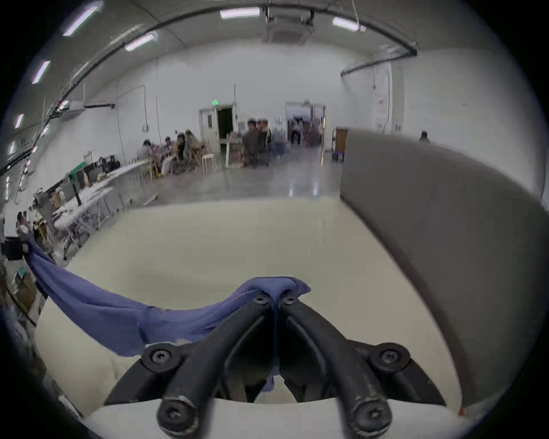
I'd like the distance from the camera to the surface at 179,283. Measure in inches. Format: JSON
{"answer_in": 20.2}
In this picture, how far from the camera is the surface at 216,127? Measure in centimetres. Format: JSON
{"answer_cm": 561.4}
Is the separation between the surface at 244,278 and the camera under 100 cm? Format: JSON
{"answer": true}
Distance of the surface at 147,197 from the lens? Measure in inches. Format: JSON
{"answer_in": 105.5}
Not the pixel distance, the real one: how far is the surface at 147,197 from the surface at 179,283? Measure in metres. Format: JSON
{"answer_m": 3.223}
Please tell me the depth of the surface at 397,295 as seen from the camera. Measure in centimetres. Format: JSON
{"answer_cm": 42.8}
